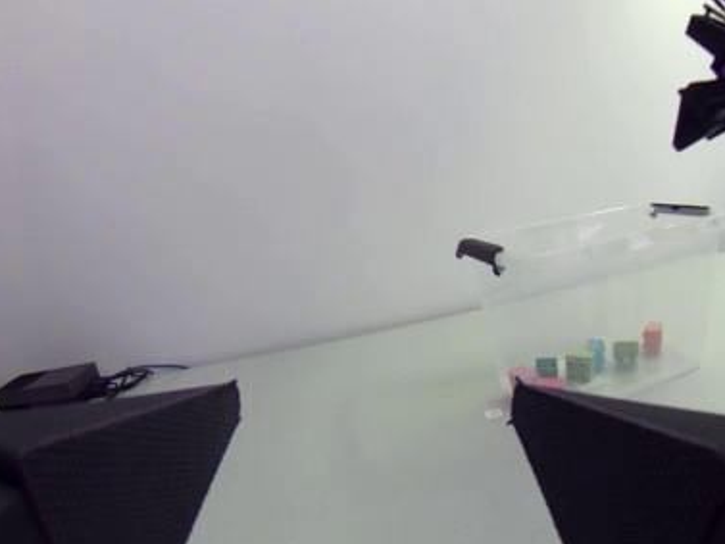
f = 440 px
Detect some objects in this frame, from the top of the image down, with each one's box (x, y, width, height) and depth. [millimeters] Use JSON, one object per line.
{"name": "small colored cube", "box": [642, 321, 20, 35], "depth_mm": 381}
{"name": "small colored cube", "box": [613, 340, 27, 27], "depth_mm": 386}
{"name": "small colored cube", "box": [565, 350, 29, 34], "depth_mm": 387}

